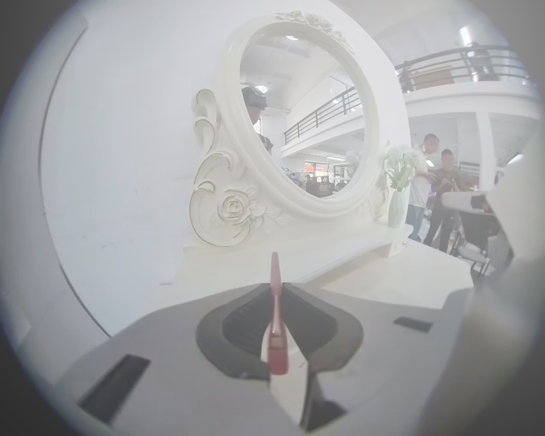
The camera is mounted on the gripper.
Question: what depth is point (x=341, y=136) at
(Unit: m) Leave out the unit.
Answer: 3.31

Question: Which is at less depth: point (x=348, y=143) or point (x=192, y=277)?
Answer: point (x=192, y=277)

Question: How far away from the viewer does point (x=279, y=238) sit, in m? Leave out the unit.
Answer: 0.30

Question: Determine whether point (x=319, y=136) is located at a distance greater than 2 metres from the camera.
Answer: Yes

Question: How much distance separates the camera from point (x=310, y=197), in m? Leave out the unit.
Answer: 0.28

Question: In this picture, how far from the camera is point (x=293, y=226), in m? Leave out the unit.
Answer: 0.30

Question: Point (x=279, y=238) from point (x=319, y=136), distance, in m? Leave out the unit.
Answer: 5.00

